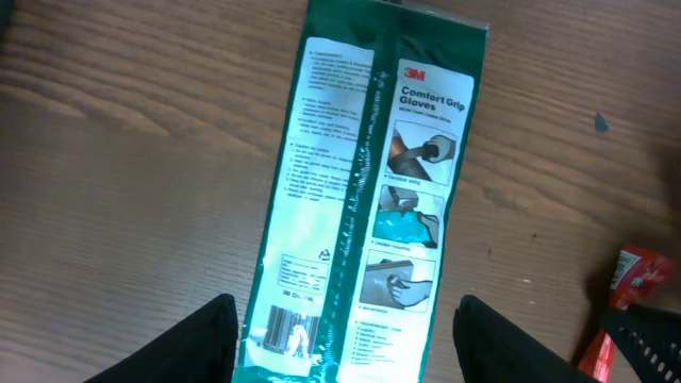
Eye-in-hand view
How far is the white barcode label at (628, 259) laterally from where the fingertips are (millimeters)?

The sideways correction needed to align the end effector with the white barcode label at (628, 259) is 219 mm right.

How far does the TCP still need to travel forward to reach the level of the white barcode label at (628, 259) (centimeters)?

Counting only the direction the gripper points, the white barcode label at (628, 259) is ahead of the jaw tips by 14.3 cm.

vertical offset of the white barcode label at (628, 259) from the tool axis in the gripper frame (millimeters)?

The up/down offset of the white barcode label at (628, 259) from the tool axis, in the gripper's frame, is 89 mm down.

